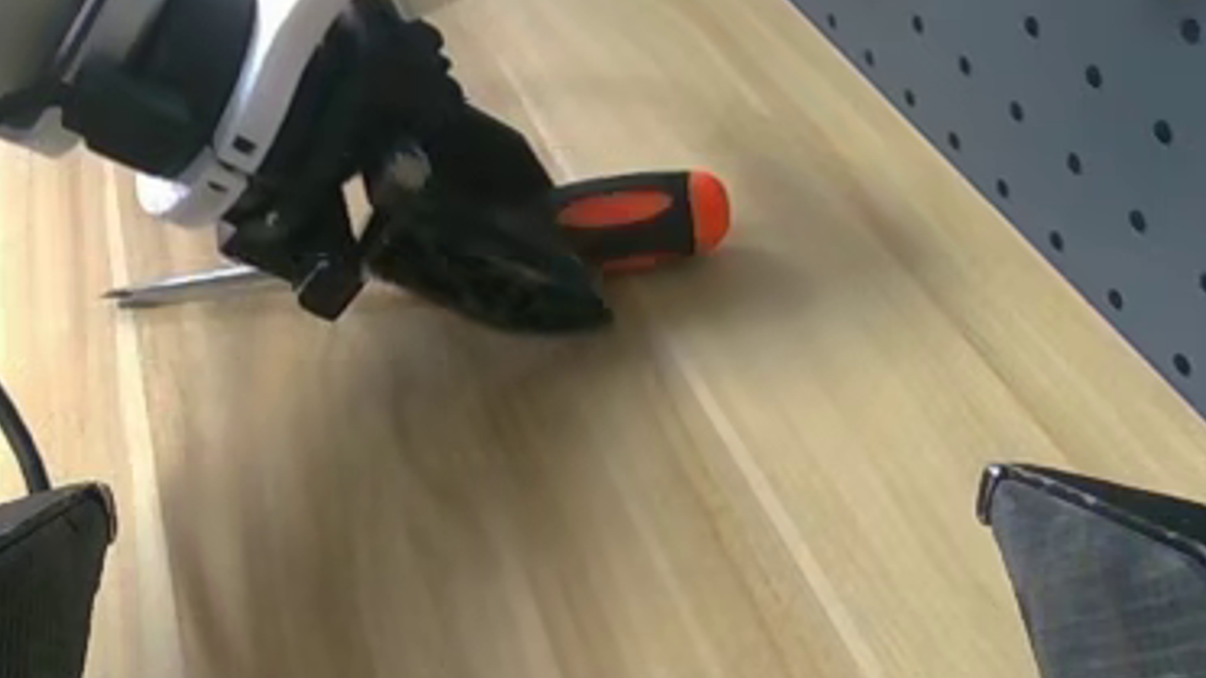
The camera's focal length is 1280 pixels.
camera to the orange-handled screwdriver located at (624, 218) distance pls about 34.4 centimeters
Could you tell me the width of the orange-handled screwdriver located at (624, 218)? about 2.5 centimeters
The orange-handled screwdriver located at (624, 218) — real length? about 4.6 centimeters
